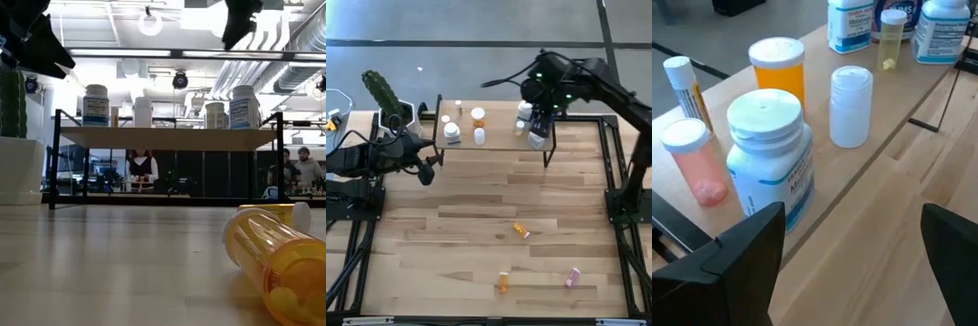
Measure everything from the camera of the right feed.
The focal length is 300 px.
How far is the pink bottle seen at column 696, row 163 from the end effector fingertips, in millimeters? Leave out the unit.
123
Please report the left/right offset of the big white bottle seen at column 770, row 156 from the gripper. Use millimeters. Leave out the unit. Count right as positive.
-42
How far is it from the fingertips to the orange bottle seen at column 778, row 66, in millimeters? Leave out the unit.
167
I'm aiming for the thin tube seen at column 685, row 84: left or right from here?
left
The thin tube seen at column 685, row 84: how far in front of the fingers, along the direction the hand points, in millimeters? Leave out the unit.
130
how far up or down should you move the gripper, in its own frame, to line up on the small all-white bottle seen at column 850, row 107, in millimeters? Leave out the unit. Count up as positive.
20
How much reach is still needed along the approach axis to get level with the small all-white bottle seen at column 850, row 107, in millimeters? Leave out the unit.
133
